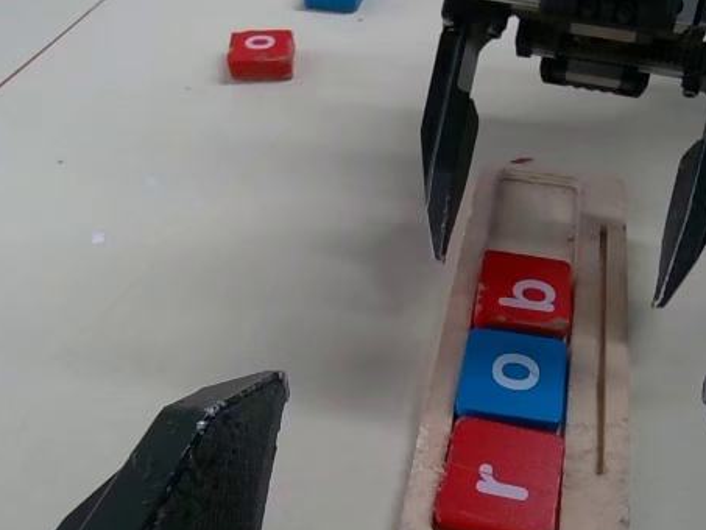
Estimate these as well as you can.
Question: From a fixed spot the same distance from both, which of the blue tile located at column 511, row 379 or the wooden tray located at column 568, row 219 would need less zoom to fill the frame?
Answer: the wooden tray

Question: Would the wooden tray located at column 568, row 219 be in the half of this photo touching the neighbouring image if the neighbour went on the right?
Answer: yes

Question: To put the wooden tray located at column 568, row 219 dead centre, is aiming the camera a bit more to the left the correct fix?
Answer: no

